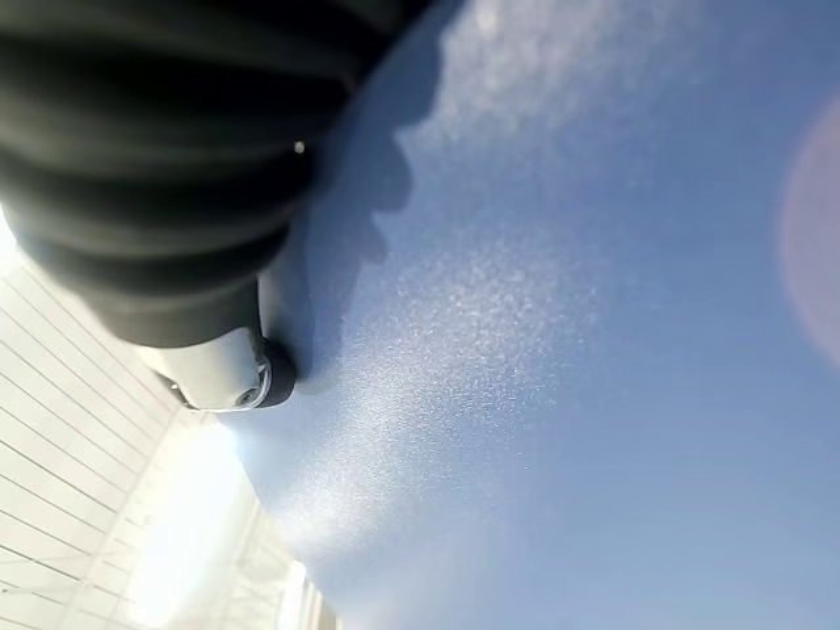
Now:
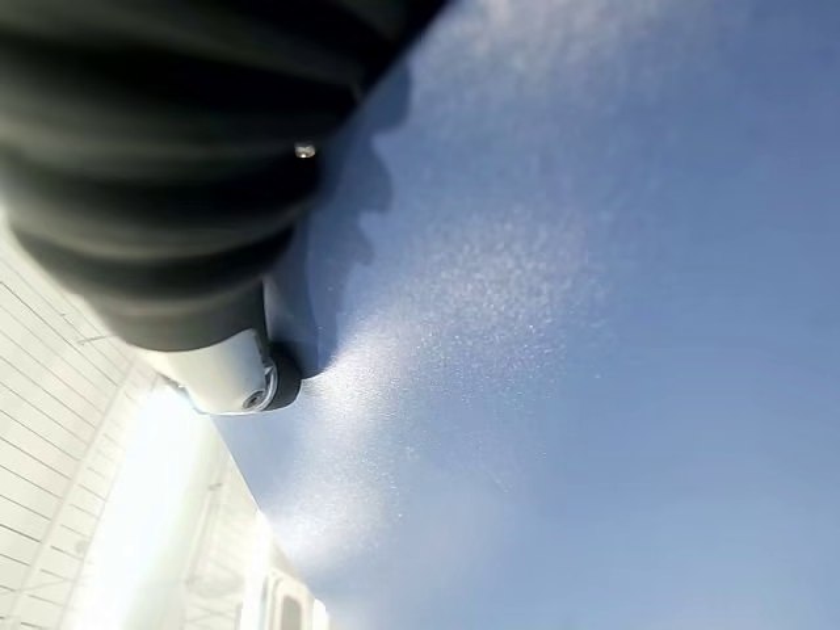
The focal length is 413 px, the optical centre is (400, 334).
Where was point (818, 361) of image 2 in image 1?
out of view
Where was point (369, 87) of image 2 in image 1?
on the gripper
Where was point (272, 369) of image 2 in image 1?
on the gripper
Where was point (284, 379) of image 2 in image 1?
on the gripper
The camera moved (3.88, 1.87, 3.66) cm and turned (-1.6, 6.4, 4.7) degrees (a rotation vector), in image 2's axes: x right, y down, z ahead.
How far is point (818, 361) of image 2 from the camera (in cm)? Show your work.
Match in image 1: out of view, so can't triangulate
Depth ≈ 6.3 cm
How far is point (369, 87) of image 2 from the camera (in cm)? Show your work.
Match in image 1: it moves with the camera, so can't triangulate
Depth ≈ 6.4 cm
